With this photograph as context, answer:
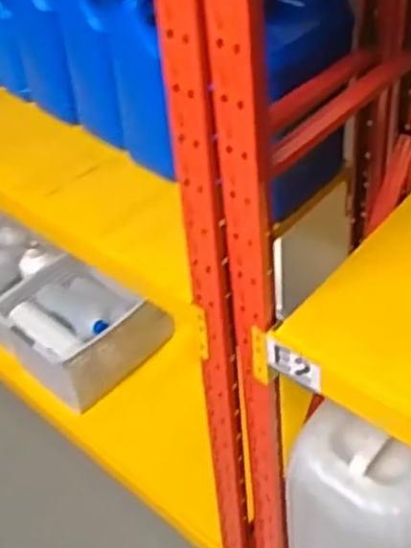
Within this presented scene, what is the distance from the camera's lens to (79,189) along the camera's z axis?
115.6 cm

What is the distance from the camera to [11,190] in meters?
1.175

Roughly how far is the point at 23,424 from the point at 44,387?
74.8 cm

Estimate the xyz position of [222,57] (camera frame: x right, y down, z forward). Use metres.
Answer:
(0.016, -0.208, 0.678)

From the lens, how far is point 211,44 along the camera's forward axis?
2.202ft

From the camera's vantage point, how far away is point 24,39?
125.8cm

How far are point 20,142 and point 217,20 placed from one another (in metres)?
0.689

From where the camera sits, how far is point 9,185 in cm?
118.1

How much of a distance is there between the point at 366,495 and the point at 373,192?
45.5cm

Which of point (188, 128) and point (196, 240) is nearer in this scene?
point (188, 128)

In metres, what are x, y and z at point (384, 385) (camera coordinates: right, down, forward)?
(0.206, 0.127, 0.844)

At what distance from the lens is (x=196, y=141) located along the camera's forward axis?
30.01 inches

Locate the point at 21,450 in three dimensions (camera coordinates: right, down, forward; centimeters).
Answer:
(-59.2, 56.4, 244.0)

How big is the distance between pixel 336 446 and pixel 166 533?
0.620 metres

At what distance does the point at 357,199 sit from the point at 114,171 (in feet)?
1.329

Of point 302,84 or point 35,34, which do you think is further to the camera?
point 35,34

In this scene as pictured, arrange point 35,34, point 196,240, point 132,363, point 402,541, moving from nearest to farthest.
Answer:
point 196,240 → point 402,541 → point 35,34 → point 132,363

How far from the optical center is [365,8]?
3.175ft

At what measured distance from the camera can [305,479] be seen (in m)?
1.143

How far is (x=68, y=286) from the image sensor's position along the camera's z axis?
1.811 m

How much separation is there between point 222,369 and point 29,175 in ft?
1.506

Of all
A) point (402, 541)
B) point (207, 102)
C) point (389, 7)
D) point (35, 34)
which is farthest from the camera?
point (35, 34)

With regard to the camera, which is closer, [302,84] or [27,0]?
[302,84]
